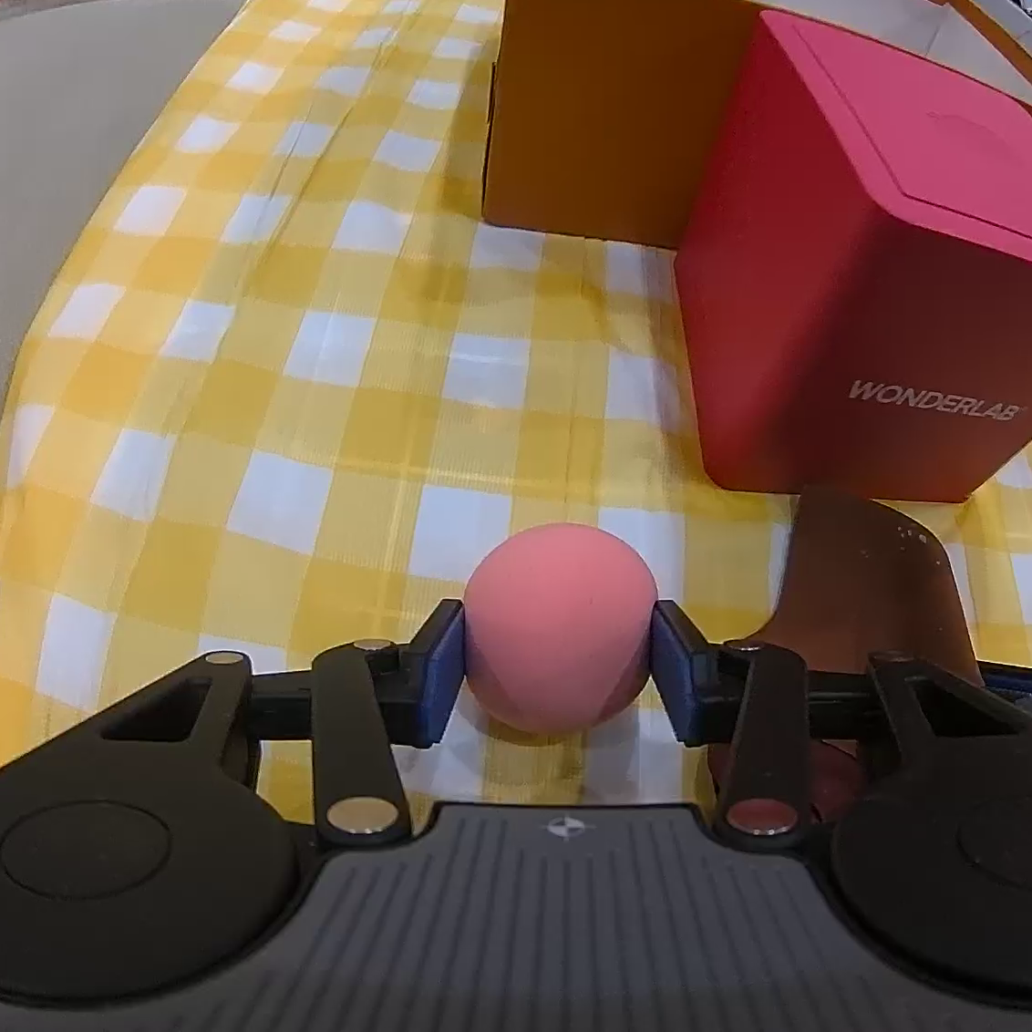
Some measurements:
(1) Planning a pinch grasp on the pink soft ball seen at [559, 605]: how wide is it, in cm? Just the number.
Solution: 3.7
(2) Between the orange box seen at [614, 75] and the yellow checked cloth seen at [290, 392], how far is it, in cm? Just the number.
Solution: 15.3
(3) Camera distance of the orange box seen at [614, 75], in cm? Just the number.
Solution: 20.6
